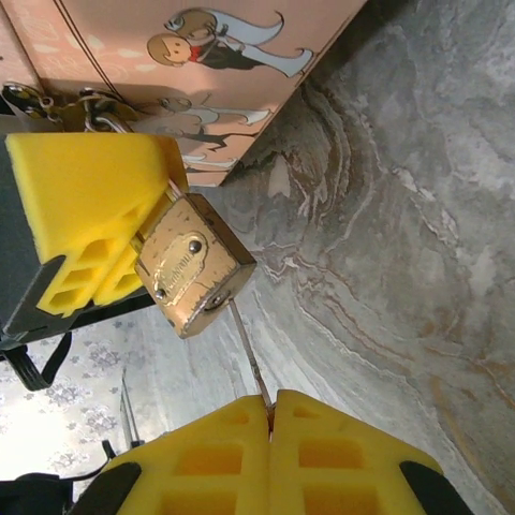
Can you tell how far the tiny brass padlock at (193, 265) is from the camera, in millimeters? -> 106 mm from the camera.
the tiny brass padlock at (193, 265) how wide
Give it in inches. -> It's about 1.1 in across.
